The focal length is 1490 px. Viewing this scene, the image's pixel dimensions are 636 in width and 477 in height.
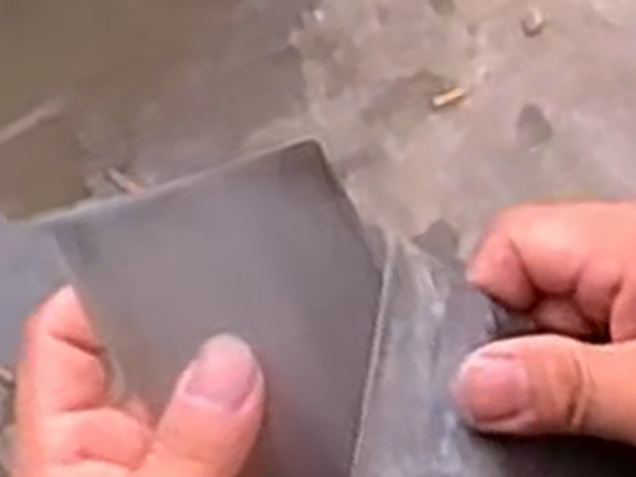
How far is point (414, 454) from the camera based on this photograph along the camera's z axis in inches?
14.58

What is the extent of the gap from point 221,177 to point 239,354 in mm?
46

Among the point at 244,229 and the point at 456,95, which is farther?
the point at 456,95

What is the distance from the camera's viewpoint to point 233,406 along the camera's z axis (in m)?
0.38

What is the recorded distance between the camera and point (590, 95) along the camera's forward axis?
1731 mm

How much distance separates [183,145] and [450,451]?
1.38m

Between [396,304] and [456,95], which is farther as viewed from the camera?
[456,95]

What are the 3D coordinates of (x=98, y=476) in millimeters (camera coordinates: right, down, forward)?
(-55, 60, 379)

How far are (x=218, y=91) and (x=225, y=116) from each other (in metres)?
0.03

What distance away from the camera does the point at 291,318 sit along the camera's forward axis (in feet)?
1.25

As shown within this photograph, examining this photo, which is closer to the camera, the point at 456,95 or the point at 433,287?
the point at 433,287

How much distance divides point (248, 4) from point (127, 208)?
4.795ft

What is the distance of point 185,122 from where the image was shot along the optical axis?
68.62 inches

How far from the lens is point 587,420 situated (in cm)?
37.5

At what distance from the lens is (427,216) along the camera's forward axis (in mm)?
1672

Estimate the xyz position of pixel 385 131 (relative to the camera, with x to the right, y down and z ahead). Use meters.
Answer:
(0.079, -0.125, 1.744)

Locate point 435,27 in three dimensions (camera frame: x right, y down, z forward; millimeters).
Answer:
(141, -252, 1779)

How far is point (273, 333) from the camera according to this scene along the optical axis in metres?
0.38

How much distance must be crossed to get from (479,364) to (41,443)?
0.367 ft

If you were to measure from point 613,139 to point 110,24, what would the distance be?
618 millimetres

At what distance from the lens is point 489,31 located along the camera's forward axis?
70.12 inches
